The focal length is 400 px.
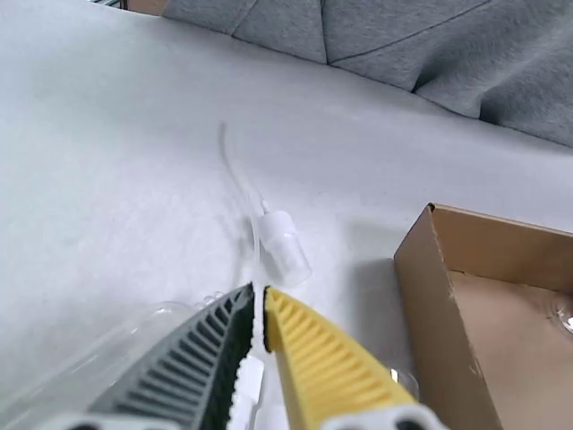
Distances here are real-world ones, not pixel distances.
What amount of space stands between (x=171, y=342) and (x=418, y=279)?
0.17 m

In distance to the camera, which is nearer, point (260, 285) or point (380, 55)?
point (260, 285)

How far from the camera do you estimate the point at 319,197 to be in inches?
12.02

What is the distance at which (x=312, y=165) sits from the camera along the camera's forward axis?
0.33 m

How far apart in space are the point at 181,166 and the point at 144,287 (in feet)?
0.35

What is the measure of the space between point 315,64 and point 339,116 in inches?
4.09

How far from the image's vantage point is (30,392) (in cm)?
17.5

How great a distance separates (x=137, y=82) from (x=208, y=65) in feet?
0.26

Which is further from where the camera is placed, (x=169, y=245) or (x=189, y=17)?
(x=189, y=17)

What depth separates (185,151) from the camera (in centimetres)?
30.9

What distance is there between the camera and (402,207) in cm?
31.9

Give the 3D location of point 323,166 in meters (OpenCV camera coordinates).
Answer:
(0.030, -0.042, 0.334)

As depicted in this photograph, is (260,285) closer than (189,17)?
Yes

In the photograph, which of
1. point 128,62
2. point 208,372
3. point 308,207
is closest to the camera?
point 208,372

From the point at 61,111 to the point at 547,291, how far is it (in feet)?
1.26

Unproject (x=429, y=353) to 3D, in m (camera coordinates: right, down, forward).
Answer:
(0.075, 0.073, 0.216)

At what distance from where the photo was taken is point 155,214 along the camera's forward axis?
26.0 cm

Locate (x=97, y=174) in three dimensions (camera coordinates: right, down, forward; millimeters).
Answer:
(-129, -29, 274)

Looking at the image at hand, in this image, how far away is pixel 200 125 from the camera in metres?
0.34

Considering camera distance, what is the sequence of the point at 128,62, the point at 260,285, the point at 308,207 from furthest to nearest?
the point at 128,62, the point at 308,207, the point at 260,285

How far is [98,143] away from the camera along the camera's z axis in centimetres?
29.5

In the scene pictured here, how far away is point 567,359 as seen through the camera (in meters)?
0.25

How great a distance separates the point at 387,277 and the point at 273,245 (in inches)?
3.13
